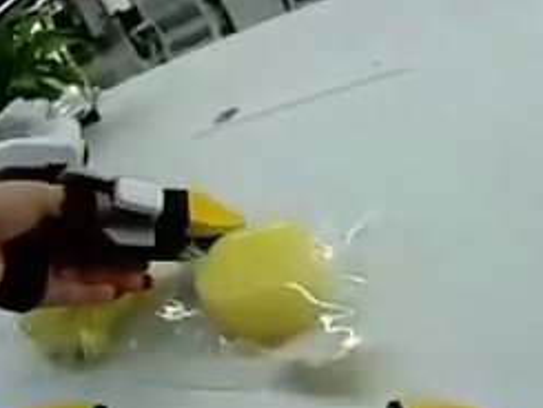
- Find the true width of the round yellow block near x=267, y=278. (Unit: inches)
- 3.0 inches.
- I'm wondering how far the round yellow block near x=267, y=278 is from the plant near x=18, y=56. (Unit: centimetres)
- 72.2 centimetres.
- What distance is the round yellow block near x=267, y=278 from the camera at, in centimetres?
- 25.6 centimetres.
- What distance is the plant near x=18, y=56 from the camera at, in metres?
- 0.752 metres.
